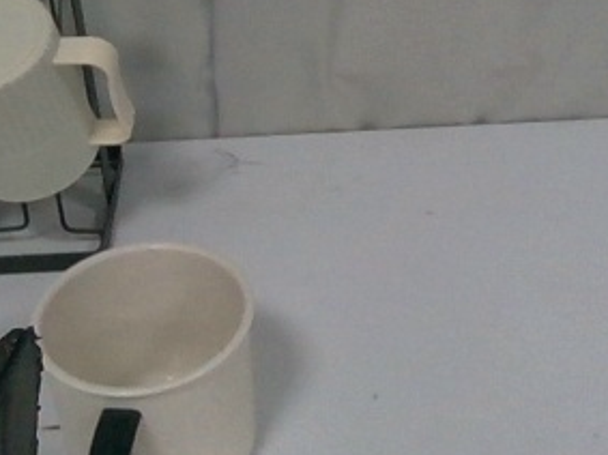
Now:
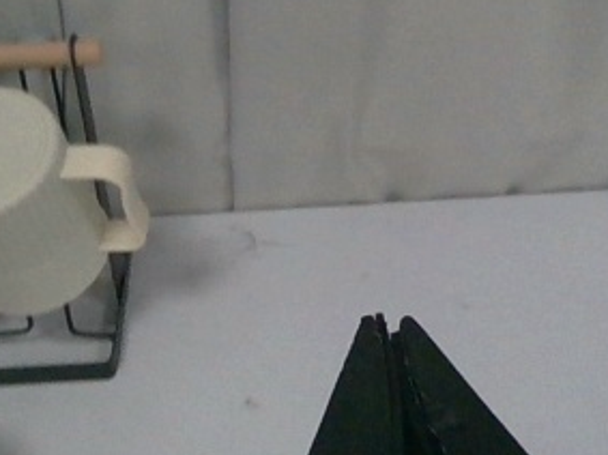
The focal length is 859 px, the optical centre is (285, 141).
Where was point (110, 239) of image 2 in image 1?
[99, 134]
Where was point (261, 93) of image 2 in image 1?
[240, 17]
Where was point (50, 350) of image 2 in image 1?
[44, 245]
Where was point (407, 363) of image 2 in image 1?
on the gripper
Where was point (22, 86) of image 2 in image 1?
out of view
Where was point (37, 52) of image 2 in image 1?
out of view
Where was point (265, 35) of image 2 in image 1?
out of view
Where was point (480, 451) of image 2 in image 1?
on the gripper
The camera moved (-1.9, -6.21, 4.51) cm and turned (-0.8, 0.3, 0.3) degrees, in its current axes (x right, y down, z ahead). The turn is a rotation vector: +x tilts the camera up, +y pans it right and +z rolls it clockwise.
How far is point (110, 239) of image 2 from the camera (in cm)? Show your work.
Same point in image 1: (99, 134)
Lens distortion: small
Corrected for the turn = (99, 134) rotated by (0.8, -0.3, -0.3) degrees = (94, 123)
Parallax in y = 123 - 239 = -116 px
Pixels from centre = 123 - 141 = -18 px
Depth = (focal length · move down - pixels from centre · move ahead) / parallax = (859 · (-6.21) - (-18) · 4.51) / (-116) = (-5334.39 - (-81.18)) / (-116) = -5253.21 / (-116) = 45.3 cm
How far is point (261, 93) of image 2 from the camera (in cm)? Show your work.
Same point in image 1: (240, 17)
Lens distortion: small
Corrected for the turn = (240, 17) rotated by (0.8, -0.3, -0.3) degrees = (235, 5)
Parallax in y = 5 - 93 = -88 px
Pixels from centre = 5 - 141 = -136 px
Depth = (focal length · move down - pixels from centre · move ahead) / parallax = (859 · (-6.21) - (-136) · 4.51) / (-88) = (-5334.39 - (-613.36)) / (-88) = -4721.03 / (-88) = 53.6 cm
